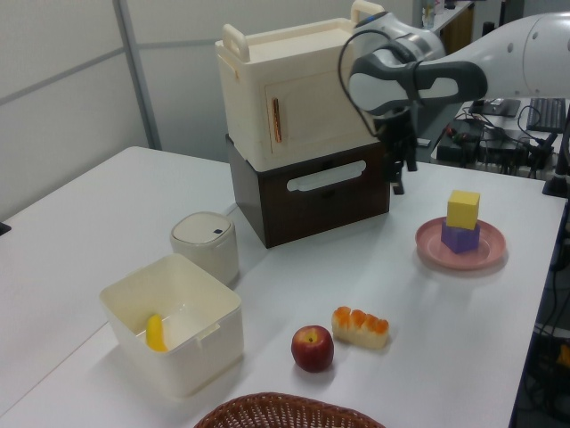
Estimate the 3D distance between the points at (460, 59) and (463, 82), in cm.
3.3
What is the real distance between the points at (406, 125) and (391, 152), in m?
0.06
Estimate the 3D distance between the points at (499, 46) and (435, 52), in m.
0.19
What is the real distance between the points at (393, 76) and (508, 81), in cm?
17.4
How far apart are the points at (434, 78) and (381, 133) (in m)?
0.28
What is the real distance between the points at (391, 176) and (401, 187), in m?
0.04
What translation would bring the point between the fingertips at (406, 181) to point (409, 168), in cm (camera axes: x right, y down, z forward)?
1.3, -2.9, 3.1
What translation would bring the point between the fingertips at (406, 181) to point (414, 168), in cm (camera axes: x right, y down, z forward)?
2.2, -3.0, 2.3
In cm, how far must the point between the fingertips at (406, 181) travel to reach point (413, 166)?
4.5
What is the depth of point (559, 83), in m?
0.68
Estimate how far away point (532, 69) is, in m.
0.69
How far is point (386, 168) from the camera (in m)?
1.06
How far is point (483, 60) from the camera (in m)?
0.74
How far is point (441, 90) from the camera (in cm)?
78.6
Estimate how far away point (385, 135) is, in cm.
106.2
